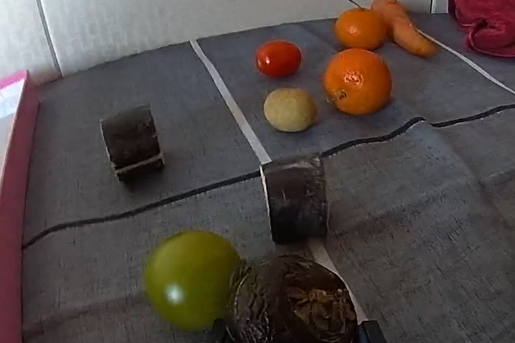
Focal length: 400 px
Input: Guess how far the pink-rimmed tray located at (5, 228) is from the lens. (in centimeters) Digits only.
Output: 13.9
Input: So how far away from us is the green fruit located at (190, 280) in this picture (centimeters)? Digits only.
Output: 11.6
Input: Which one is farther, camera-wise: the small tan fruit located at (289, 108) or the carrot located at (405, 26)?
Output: carrot
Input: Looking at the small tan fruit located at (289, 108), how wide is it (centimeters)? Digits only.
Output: 2.9
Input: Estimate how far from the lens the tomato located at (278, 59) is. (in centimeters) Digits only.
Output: 25.1
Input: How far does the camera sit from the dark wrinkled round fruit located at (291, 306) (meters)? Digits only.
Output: 0.103
